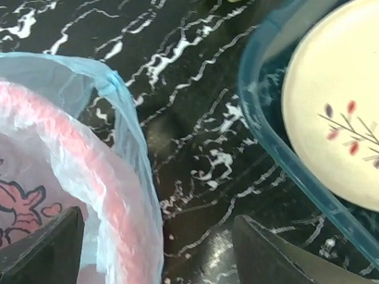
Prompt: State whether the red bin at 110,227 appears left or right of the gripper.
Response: Left

